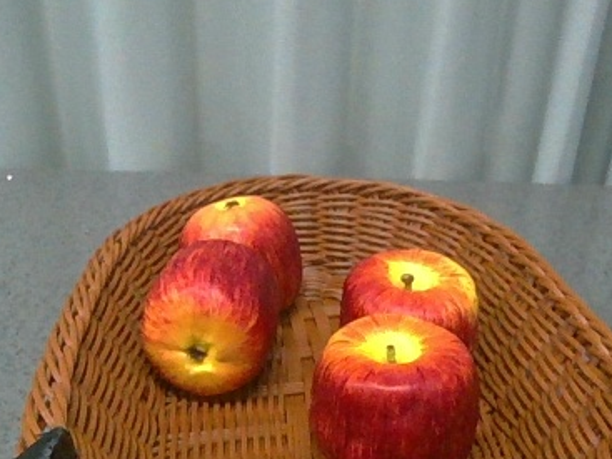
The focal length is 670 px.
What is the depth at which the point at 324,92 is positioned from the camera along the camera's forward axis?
2.125 ft

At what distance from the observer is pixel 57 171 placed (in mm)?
664

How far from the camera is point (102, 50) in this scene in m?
0.62

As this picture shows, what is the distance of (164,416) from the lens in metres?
0.30

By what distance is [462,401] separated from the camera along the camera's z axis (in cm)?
24.3

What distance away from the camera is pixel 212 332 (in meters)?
0.30

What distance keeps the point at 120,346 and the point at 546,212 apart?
424mm

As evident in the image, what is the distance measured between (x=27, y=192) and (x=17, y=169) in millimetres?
73

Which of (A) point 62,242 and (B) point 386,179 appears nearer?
(A) point 62,242

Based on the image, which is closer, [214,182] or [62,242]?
[62,242]

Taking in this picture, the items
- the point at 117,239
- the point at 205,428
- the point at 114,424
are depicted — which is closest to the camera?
the point at 114,424

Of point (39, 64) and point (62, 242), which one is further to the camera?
point (39, 64)

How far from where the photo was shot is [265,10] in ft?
2.02

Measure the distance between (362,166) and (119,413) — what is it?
1.509ft

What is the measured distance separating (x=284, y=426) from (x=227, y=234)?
0.348 ft

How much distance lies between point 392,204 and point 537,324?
0.14 meters

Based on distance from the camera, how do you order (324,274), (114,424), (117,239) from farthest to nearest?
1. (324,274)
2. (117,239)
3. (114,424)

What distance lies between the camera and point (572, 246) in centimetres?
53.7

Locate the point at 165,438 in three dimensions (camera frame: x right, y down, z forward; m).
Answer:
(-0.063, 0.094, 0.292)

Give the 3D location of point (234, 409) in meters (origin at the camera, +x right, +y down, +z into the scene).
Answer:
(-0.035, 0.087, 0.314)

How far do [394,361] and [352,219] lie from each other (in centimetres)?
20.4

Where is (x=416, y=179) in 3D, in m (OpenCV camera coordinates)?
(0.109, -0.048, 0.675)

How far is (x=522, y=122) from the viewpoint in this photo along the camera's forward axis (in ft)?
2.19
